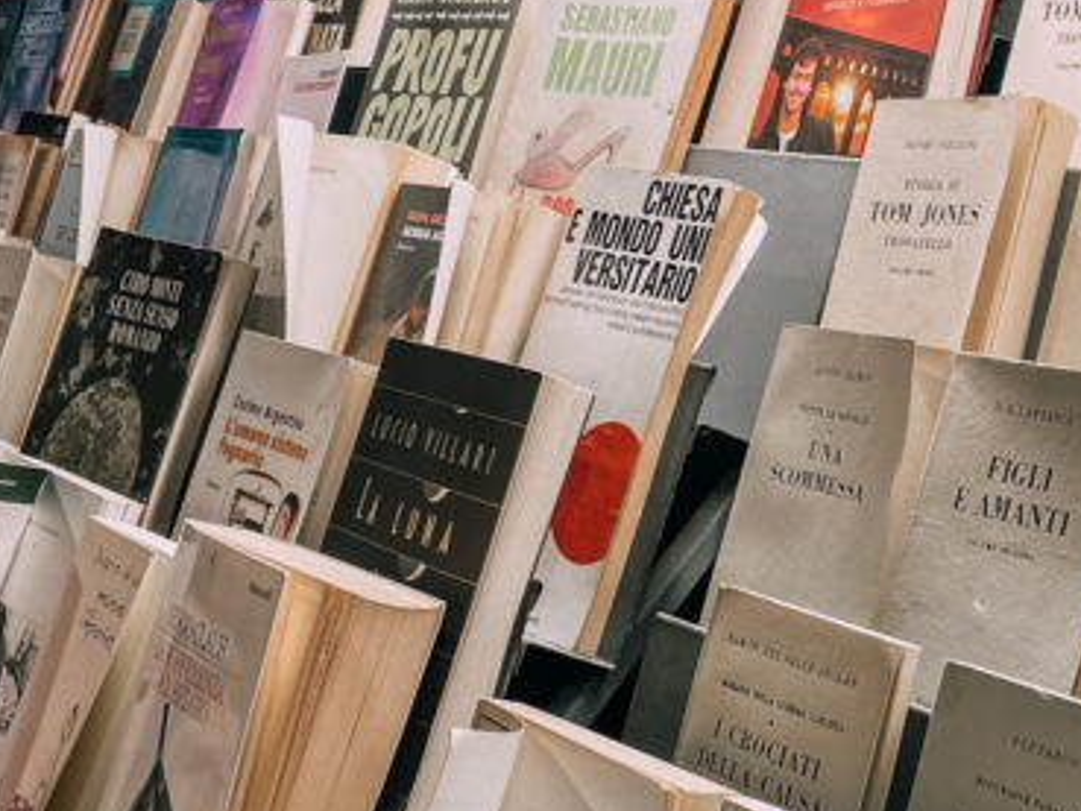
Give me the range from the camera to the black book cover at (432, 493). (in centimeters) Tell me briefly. It's roughly 86.9 cm from the lens.
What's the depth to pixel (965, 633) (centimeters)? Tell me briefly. Maybe 74.0 cm.
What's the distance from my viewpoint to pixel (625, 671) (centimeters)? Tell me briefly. 88.8 cm, roughly.
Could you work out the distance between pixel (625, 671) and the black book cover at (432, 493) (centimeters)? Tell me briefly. My estimate is 10.2 cm.
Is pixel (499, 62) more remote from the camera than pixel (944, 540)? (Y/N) Y
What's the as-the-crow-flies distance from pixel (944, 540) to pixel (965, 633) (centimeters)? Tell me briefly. About 3.4 cm.
